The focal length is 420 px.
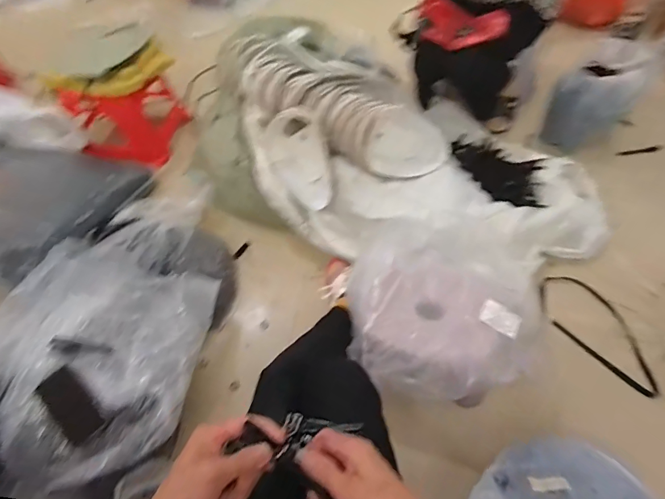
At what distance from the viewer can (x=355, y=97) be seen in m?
1.089

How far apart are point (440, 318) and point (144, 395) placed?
58.4 cm

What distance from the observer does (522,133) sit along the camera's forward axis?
4.740 ft

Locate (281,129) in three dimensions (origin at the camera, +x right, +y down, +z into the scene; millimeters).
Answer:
(-132, -311, 1098)

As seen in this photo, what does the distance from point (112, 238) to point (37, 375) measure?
15.16 inches

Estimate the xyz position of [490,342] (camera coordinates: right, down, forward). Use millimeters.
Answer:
(298, 176, 799)

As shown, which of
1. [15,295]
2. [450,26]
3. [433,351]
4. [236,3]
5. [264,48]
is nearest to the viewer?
[433,351]

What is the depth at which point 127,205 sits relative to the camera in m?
1.222

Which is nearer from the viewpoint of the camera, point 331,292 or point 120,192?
point 331,292

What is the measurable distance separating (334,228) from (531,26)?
783 millimetres

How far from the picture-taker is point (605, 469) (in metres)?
0.681

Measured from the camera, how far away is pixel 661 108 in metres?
1.465

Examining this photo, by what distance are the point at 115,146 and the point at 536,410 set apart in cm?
148.0

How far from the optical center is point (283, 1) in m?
2.181

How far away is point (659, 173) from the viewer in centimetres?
122.4

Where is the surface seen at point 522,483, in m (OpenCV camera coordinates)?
(0.306, 0.378, 0.686)

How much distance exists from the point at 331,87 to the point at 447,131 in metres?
0.433

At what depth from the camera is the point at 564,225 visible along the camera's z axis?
3.570 feet

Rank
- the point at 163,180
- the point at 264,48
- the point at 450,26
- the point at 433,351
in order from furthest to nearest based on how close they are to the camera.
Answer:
1. the point at 163,180
2. the point at 264,48
3. the point at 450,26
4. the point at 433,351

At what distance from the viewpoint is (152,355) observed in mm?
839

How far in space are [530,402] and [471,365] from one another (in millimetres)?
369

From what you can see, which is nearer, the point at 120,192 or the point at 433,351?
the point at 433,351

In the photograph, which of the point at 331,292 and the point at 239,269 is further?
the point at 239,269
